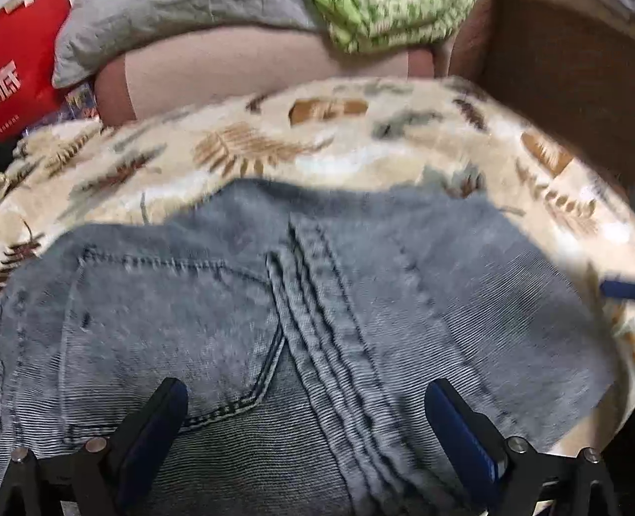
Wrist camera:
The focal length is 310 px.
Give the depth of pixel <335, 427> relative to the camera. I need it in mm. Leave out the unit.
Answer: 108
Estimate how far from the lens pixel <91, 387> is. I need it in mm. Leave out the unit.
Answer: 97
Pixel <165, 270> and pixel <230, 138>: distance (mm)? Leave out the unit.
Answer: 247
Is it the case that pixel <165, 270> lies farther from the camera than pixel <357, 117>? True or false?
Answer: false
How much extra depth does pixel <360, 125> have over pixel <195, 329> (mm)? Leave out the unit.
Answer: 234
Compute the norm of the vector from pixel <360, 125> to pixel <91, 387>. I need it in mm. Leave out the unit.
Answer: 395
